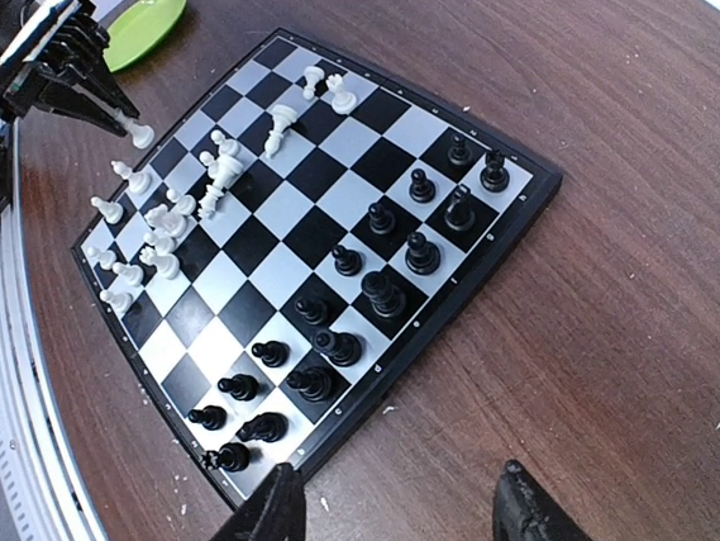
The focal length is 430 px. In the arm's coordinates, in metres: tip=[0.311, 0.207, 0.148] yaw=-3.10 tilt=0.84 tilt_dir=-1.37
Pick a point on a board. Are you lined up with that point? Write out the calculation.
Board: pixel (187, 332)
Going straight down, the gripper lands at: (442, 452)
Gap right in the picture ≈ -0.158 m
Gap up in the picture ≈ 0.071 m
Picture right, in the arm's axes = (cos(yaw), sin(yaw)) = (cos(-3.10), sin(-3.10)) = (-0.999, -0.042)
Picture up, in the arm's axes = (-sin(yaw), cos(yaw)) = (0.042, -0.999)
Move = gap right × picture right + gap up × picture up = -0.158 × (-0.999, -0.042) + 0.071 × (0.042, -0.999) = (0.161, -0.064) m
Goal = tip + move = (0.311, 0.207) + (0.161, -0.064) = (0.472, 0.143) m
Length of the move = √(0.161² + (-0.064)²) = 0.173 m
Lined up (within 0.02 m)? 0.173 ≥ 0.02, so no
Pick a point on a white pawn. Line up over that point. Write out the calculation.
White pawn: pixel (137, 179)
Going straight down, the gripper lands at: (442, 452)
Gap right in the picture ≈ -0.227 m
Gap up in the picture ≈ 0.193 m
Picture right, in the arm's axes = (cos(yaw), sin(yaw)) = (cos(-3.10), sin(-3.10)) = (-0.999, -0.042)
Picture up, in the arm's axes = (-sin(yaw), cos(yaw)) = (0.042, -0.999)
Move = gap right × picture right + gap up × picture up = -0.227 × (-0.999, -0.042) + 0.193 × (0.042, -0.999) = (0.235, -0.183) m
Goal = tip + move = (0.311, 0.207) + (0.235, -0.183) = (0.546, 0.024) m
Length of the move = √(0.235² + (-0.183)²) = 0.298 m
Lined up before the move (within 0.02 m)? 0.298 ≥ 0.02, so no
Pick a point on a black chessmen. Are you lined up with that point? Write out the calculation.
Black chessmen: pixel (339, 347)
Going straight down, the gripper lands at: (442, 452)
Gap right in the picture ≈ -0.047 m
Gap up in the picture ≈ 0.055 m
Picture right, in the arm's axes = (cos(yaw), sin(yaw)) = (cos(-3.10), sin(-3.10)) = (-0.999, -0.042)
Picture up, in the arm's axes = (-sin(yaw), cos(yaw)) = (0.042, -0.999)
Move = gap right × picture right + gap up × picture up = -0.047 × (-0.999, -0.042) + 0.055 × (0.042, -0.999) = (0.049, -0.053) m
Goal = tip + move = (0.311, 0.207) + (0.049, -0.053) = (0.360, 0.154) m
Length of the move = √(0.049² + (-0.053)²) = 0.072 m
Lined up (within 0.02 m)? 0.072 ≥ 0.02, so no
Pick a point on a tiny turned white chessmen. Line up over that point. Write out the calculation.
Tiny turned white chessmen: pixel (346, 100)
Going straight down, the gripper lands at: (442, 452)
Gap right in the picture ≈ -0.050 m
Gap up in the picture ≈ 0.225 m
Picture right, in the arm's axes = (cos(yaw), sin(yaw)) = (cos(-3.10), sin(-3.10)) = (-0.999, -0.042)
Picture up, in the arm's axes = (-sin(yaw), cos(yaw)) = (0.042, -0.999)
Move = gap right × picture right + gap up × picture up = -0.050 × (-0.999, -0.042) + 0.225 × (0.042, -0.999) = (0.059, -0.223) m
Goal = tip + move = (0.311, 0.207) + (0.059, -0.223) = (0.370, -0.016) m
Length of the move = √(0.059² + (-0.223)²) = 0.231 m
Lined up before the move (within 0.02 m)? 0.231 ≥ 0.02, so no
